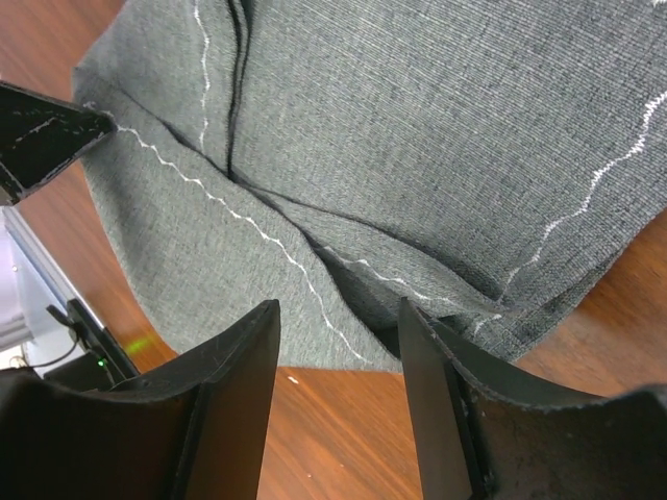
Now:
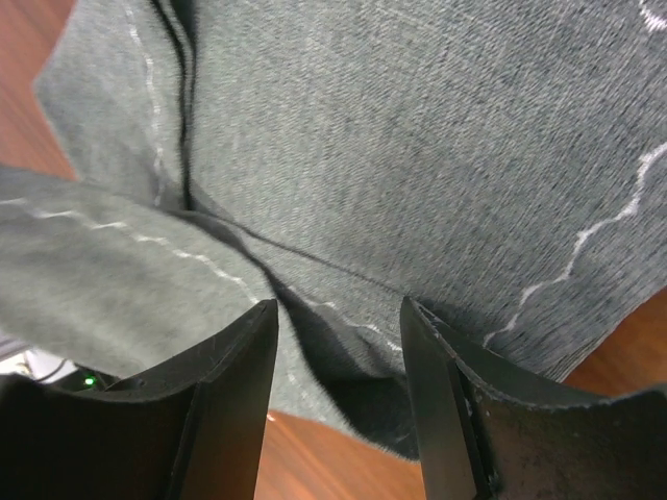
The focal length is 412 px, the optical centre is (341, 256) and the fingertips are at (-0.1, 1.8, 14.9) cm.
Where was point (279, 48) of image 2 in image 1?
[333, 27]
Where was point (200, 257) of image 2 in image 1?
[249, 219]
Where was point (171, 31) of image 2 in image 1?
[233, 12]
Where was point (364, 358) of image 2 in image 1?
[395, 308]
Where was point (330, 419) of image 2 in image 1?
[366, 352]
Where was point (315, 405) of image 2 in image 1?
[351, 342]
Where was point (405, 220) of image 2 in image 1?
[442, 174]
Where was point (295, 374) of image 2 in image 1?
[331, 317]
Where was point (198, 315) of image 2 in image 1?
[245, 273]
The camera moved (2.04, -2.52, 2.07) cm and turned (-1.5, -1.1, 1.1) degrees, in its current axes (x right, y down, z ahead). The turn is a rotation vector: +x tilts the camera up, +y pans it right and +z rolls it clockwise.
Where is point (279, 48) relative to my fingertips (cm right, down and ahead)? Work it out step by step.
In image 1: (333, 27)
Lens distortion: small
Corrected for the turn = (333, 27) rotated by (1.5, 1.1, -1.1) degrees = (336, 13)
Disparity in x = 336 - 279 = 57 px
Pixels from centre = 336 - 341 = -5 px
Depth = (focal length * move right - pixels from centre * move ahead) / disparity = (412 * 2.04 - (-5) * 2.07) / 57 = (840.48 - (-10.35)) / 57 = 850.83 / 57 = 14.9 cm
Right of the camera = (x - centre x) * depth / focal length = (279 - 341) * 14.9 / 412 = -2.2 cm
Down from the camera = (y - centre y) * depth / focal length = (48 - 256) * 14.9 / 412 = -7.5 cm
From the fingertips = (right, down, depth) - fingertips = (-2.2, -7.5, 14.9) - (-0.1, 1.8, 14.9) = (-2.1, -9.3, 0.0) cm
Between the fingers? no
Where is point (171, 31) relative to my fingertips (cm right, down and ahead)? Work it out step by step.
In image 1: (233, 12)
Lens distortion: small
Corrected for the turn = (233, 12) rotated by (1.5, 1.1, -1.1) degrees = (235, 1)
Disparity in x = 235 - 171 = 64 px
Pixels from centre = 235 - 341 = -106 px
Depth = (focal length * move right - pixels from centre * move ahead) / disparity = (412 * 2.04 - (-106) * 2.07) / 64 = (840.48 - (-219.42)) / 64 = 1059.9 / 64 = 16.6 cm
Right of the camera: about -7.0 cm
Down from the camera: about -9.2 cm
From the fingertips = (right, down, depth) - fingertips = (-7.0, -9.2, 16.6) - (-0.1, 1.8, 14.9) = (-6.9, -11.0, 1.7) cm
Between the fingers? no
